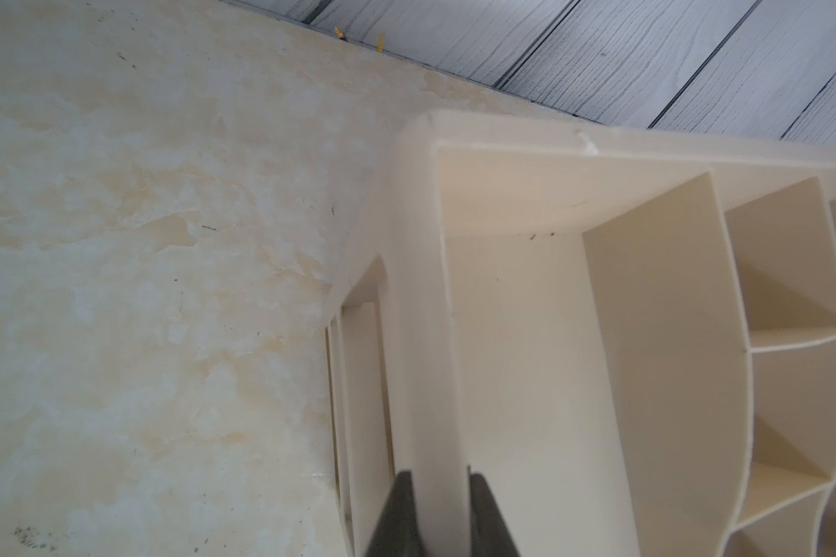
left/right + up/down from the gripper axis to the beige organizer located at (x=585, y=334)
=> 3.0 inches to the right / 0.8 inches down
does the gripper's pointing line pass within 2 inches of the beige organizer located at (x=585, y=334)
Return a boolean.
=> false
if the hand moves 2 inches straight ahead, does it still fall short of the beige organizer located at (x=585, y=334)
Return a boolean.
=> true
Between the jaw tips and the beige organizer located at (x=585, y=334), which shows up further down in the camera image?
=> the jaw tips
